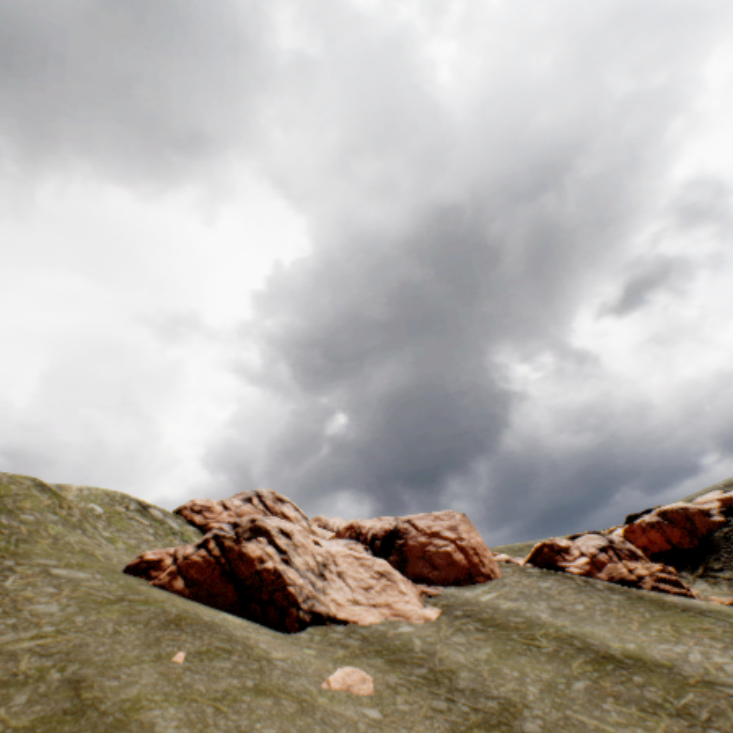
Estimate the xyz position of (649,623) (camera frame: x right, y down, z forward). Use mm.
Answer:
(15014, 13857, 28590)

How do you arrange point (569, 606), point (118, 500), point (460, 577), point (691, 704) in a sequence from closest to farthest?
point (691, 704) < point (569, 606) < point (460, 577) < point (118, 500)

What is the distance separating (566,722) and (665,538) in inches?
1530

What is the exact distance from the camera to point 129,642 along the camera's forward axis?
2099 centimetres

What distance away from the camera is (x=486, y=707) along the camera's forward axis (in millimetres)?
20303

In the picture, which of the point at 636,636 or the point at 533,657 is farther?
the point at 636,636

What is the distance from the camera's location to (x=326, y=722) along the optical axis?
1755 cm

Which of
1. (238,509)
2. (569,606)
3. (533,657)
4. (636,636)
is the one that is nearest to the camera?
(533,657)

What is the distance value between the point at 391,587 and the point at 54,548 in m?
21.5

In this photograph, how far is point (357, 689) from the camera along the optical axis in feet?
69.1

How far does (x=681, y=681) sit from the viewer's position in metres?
22.2

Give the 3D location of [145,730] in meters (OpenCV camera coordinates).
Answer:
(-6.62, 10.90, 15.05)

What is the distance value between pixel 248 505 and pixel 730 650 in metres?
42.7

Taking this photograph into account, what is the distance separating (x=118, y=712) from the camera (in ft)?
51.5

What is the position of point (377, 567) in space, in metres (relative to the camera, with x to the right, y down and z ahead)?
(0.56, 13.29, 34.00)

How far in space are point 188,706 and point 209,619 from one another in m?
7.96

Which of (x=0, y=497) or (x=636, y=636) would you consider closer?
(x=636, y=636)

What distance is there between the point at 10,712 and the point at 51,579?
521 inches

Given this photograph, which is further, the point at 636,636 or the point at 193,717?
the point at 636,636

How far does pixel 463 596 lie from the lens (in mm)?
33116

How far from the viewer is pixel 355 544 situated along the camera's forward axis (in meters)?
38.0

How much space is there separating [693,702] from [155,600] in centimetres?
2393

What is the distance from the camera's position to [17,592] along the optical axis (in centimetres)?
2504
